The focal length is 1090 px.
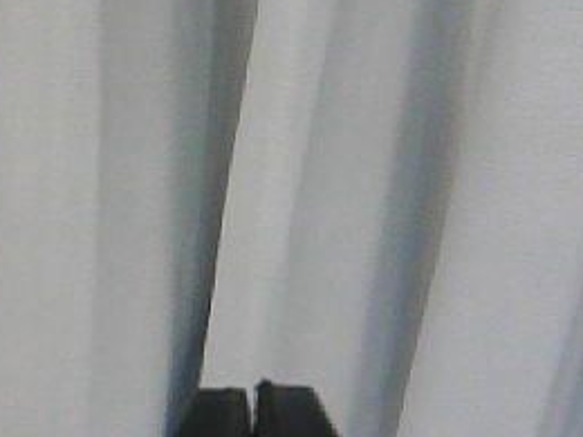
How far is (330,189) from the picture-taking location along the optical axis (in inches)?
21.93

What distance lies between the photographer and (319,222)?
1.855ft

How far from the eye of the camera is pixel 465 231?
556 millimetres

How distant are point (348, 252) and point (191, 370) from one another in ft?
0.42

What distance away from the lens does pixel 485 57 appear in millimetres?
513

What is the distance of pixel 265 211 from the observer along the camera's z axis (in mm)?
547

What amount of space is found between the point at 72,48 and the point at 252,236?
0.428ft

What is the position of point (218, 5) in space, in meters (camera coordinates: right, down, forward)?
(-0.035, -0.103, 0.530)

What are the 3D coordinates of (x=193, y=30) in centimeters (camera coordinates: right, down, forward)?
(-4.7, -9.2, 53.0)

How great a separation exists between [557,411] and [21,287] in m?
0.30

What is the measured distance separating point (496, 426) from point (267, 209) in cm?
18.9

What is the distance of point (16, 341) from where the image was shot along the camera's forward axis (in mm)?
600

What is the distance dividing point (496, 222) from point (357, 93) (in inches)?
3.78

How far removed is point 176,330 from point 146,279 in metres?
0.05

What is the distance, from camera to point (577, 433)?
644 millimetres

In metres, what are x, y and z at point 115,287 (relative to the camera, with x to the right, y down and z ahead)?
(-0.093, 0.037, 0.577)

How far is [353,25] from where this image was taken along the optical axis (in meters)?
0.51

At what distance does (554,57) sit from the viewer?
0.50 meters
